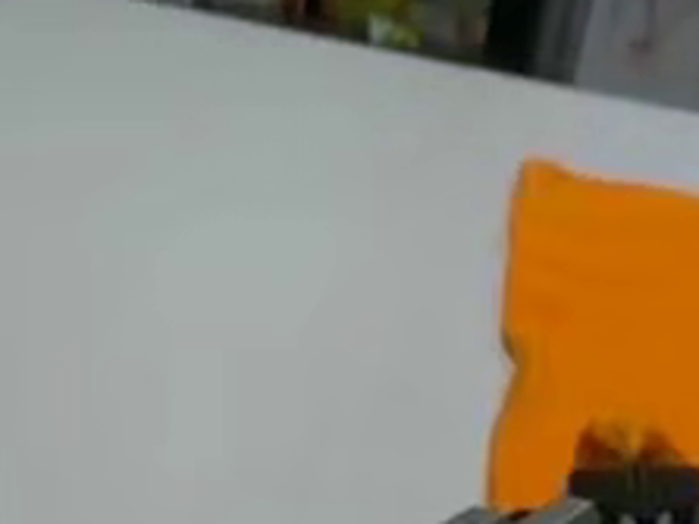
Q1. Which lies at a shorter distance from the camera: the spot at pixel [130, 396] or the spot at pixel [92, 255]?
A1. The spot at pixel [130, 396]

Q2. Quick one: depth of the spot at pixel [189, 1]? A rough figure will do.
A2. 73 inches

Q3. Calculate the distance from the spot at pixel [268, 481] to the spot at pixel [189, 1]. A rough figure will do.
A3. 64 inches

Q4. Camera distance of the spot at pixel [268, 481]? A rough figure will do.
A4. 13 inches

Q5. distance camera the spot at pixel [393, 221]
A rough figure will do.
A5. 20 inches

